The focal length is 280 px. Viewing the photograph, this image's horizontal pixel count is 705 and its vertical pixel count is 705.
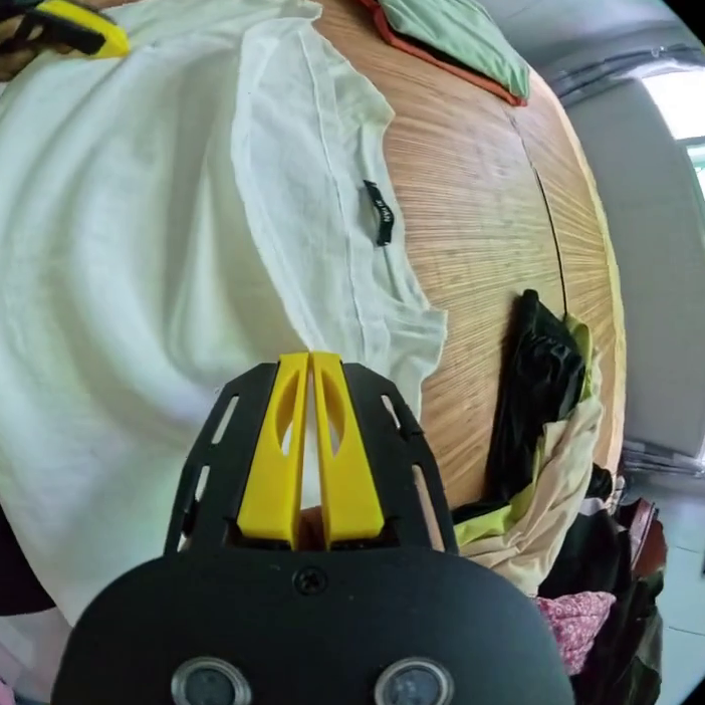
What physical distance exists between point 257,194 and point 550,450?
41.6 cm

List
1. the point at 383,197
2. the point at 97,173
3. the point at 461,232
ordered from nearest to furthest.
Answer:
the point at 97,173
the point at 383,197
the point at 461,232

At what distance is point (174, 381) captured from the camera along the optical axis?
0.135m

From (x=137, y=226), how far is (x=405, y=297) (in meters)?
0.192

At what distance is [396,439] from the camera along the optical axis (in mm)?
80

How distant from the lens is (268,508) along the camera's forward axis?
0.059 metres

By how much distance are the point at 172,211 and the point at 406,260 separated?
0.574ft

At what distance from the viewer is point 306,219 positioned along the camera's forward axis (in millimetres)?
175

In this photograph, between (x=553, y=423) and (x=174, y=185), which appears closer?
(x=174, y=185)

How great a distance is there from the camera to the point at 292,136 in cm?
16.7

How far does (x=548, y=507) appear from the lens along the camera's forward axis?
0.877 feet

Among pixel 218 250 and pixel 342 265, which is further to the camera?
pixel 342 265

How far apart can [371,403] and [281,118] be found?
21.0 centimetres

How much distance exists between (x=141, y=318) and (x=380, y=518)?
15.1 centimetres

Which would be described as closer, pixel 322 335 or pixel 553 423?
pixel 322 335

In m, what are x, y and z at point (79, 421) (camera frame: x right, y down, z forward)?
(-0.151, 0.037, 0.105)

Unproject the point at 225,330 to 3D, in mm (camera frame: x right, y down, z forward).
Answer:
(-73, -13, 151)

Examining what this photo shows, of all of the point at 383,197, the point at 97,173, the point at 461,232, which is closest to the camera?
the point at 97,173

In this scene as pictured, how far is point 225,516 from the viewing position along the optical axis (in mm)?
55

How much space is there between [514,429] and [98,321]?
405mm

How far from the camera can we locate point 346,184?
18.9 cm

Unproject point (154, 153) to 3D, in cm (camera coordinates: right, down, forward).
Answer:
(-11.7, -12.8, 12.0)

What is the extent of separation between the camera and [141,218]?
0.400 ft
